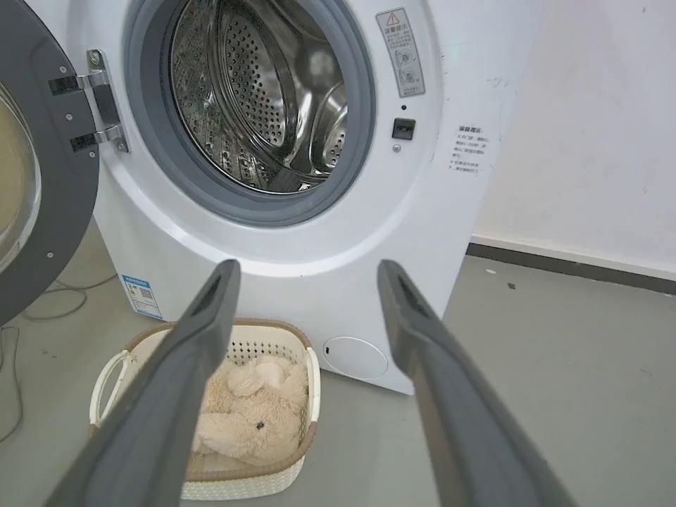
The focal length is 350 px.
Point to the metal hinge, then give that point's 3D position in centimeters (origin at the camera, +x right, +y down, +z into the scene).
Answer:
(103, 99), at (-32.3, -21.4, 43.8)

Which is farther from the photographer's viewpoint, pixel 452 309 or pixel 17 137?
pixel 452 309

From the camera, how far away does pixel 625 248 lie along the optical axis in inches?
34.42

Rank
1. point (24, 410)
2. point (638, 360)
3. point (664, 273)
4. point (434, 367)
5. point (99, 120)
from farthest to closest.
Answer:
point (664, 273), point (638, 360), point (24, 410), point (99, 120), point (434, 367)

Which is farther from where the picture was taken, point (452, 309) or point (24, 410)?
point (452, 309)

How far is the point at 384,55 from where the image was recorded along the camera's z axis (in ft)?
1.141

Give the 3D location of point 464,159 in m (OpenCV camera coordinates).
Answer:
(0.130, -0.097, 0.369)

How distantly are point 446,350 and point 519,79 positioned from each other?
326mm

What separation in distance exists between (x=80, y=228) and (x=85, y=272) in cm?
51.3

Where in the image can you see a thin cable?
(19, 401)

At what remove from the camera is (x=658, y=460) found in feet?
1.950

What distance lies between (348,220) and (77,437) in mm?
583

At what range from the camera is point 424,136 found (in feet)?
1.254

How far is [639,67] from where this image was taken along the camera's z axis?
2.182ft

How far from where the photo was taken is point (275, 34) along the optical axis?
680 millimetres

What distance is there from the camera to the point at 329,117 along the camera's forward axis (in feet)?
2.494

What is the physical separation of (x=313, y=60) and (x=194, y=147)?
343 mm

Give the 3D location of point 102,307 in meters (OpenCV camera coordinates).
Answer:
(-0.568, 0.131, 0.772)

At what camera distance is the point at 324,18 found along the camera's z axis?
337 millimetres
